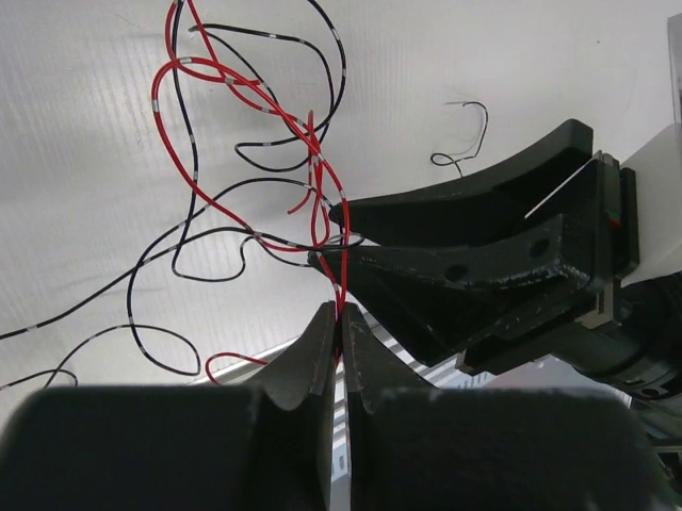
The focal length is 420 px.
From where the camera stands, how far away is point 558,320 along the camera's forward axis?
0.426 ft

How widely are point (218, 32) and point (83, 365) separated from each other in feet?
0.662

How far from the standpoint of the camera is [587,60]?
0.382 m

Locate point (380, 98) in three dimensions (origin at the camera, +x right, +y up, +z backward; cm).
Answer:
(3.6, 11.3, -28.0)

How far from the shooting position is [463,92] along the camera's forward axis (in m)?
0.315

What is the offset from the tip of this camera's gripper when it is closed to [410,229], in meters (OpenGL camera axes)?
(0.042, 0.034, -0.051)

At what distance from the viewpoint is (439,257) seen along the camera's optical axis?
15.5 cm

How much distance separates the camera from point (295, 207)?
10.84 inches

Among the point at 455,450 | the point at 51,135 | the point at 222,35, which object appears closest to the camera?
the point at 455,450

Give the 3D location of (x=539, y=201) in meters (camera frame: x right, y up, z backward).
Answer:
(0.089, 0.026, -0.169)

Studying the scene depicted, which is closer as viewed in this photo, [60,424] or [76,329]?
[60,424]

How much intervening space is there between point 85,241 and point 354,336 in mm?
179

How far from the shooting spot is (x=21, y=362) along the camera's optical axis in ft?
0.735

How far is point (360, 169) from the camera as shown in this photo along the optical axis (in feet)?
0.956

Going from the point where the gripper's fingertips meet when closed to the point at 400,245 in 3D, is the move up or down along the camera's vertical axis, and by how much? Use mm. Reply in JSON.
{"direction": "up", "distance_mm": 27}

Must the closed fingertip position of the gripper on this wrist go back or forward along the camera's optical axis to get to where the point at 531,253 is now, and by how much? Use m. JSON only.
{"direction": "back", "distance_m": 0.023}

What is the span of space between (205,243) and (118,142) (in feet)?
0.236

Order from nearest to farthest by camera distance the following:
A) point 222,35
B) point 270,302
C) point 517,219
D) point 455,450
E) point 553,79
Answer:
point 455,450, point 517,219, point 222,35, point 270,302, point 553,79

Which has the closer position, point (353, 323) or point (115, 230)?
point (353, 323)

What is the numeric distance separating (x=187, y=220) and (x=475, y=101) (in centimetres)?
24.1

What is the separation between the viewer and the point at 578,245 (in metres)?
0.123

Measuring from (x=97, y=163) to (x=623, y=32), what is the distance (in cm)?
49.0

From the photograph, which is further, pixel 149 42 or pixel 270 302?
pixel 270 302

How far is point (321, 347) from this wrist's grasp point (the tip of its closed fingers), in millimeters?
52

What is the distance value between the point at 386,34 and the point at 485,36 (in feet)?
0.312

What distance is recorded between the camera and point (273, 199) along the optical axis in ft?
0.871

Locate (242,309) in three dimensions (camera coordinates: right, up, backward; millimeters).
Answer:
(-58, -31, -281)
